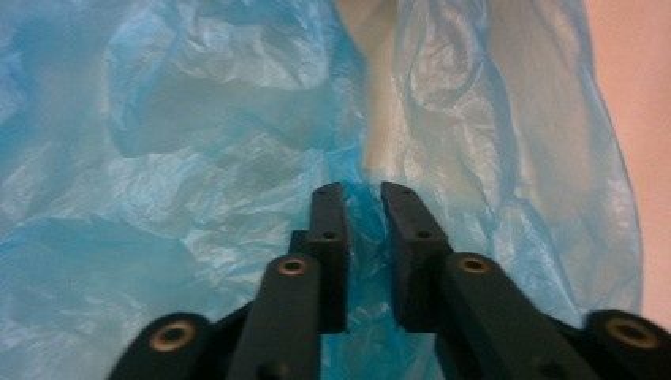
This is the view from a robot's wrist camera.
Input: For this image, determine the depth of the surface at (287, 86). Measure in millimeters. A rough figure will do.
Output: 156 millimetres
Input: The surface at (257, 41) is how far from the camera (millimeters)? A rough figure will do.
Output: 161 millimetres
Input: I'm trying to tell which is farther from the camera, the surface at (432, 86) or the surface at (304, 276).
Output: the surface at (432, 86)
